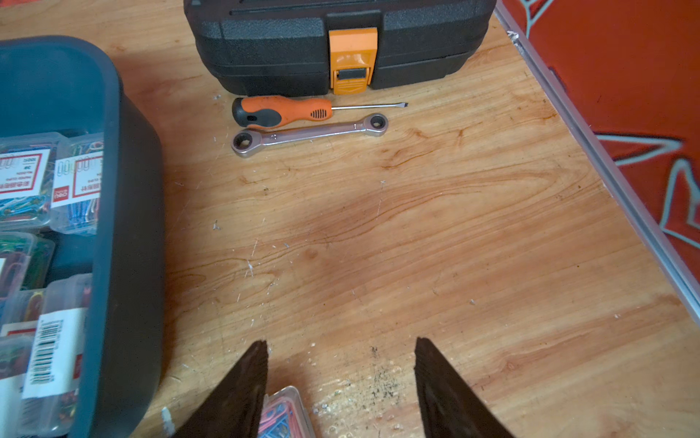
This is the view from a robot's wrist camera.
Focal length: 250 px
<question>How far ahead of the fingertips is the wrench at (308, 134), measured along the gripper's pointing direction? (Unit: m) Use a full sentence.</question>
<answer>The axial distance from the jaws to the wrench at (308, 134) is 0.163 m.</answer>
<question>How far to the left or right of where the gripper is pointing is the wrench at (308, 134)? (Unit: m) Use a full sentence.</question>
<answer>To be in line with the wrench at (308, 134), the fingertips should slide 0.033 m left.</answer>
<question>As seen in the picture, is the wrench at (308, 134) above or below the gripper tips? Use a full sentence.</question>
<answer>In the picture, the wrench at (308, 134) is above the gripper tips.</answer>
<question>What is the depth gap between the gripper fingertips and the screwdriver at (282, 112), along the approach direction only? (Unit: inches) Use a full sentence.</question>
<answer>Depth-wise, along the approach, the screwdriver at (282, 112) lies in front of the fingers by 6.3 in.</answer>
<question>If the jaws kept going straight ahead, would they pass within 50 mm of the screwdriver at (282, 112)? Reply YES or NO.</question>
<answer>NO</answer>
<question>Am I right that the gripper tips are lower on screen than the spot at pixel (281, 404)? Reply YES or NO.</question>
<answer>NO.</answer>
